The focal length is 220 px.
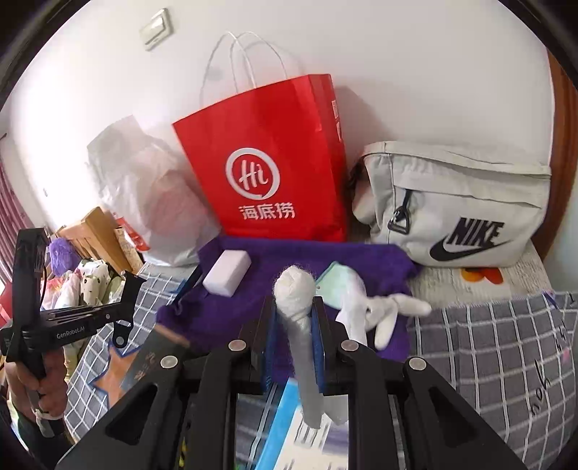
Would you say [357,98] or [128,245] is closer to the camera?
[357,98]

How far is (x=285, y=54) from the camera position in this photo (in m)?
0.266

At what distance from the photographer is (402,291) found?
0.248m

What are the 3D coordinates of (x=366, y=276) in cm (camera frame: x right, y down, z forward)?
(10.4, 4.3, 30.6)

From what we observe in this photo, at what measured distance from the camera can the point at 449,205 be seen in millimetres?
233

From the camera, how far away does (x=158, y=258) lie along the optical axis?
0.408 m

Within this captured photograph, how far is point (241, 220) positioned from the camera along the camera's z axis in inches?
15.06

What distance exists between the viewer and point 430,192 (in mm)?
240

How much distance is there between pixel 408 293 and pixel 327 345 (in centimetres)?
21.5

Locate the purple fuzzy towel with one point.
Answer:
(289, 260)

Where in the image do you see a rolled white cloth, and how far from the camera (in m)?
(296,297), 0.111 m

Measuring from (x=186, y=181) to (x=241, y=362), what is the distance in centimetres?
50.9

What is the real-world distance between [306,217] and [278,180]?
2.75 inches

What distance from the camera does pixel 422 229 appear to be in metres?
0.266

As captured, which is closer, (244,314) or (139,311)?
(244,314)

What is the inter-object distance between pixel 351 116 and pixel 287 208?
193 millimetres

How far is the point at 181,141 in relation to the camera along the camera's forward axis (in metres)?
0.298

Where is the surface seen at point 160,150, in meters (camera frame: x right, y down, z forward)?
(-0.256, -0.182, 0.342)

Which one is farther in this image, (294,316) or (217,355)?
(294,316)
